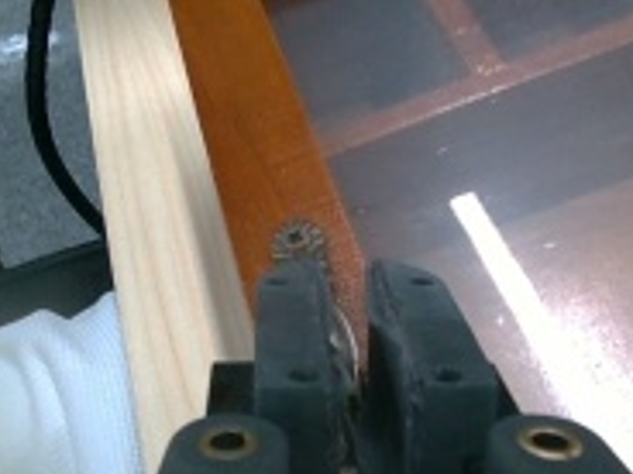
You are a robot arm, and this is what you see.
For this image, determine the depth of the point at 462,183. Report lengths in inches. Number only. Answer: 7.2
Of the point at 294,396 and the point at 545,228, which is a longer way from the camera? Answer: point at 545,228
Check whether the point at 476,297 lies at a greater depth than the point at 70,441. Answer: No.
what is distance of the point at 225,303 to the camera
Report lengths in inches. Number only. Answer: 8.5
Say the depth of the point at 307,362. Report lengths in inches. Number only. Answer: 3.4
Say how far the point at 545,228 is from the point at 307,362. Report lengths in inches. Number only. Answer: 4.1
